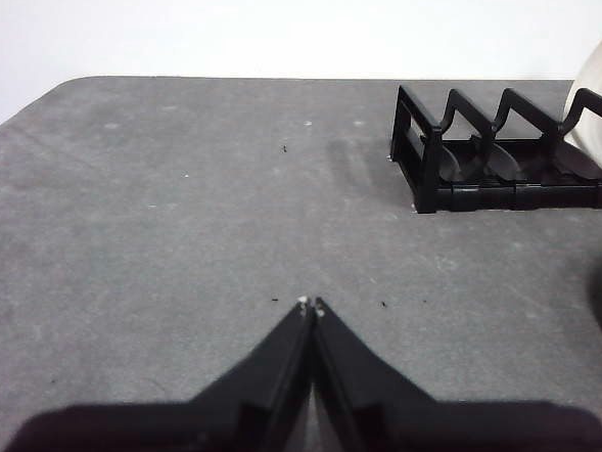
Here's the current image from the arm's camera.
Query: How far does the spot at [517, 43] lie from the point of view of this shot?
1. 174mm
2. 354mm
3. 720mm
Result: 3
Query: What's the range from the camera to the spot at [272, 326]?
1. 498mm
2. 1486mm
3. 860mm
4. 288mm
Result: 4
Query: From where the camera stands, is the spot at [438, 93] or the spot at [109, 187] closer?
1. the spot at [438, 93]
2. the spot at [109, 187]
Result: 2
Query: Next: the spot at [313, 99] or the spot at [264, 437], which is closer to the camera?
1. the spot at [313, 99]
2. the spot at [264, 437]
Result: 2
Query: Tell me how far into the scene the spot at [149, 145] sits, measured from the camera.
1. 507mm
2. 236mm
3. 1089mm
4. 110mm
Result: 1
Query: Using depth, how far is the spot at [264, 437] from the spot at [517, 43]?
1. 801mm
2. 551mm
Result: 1
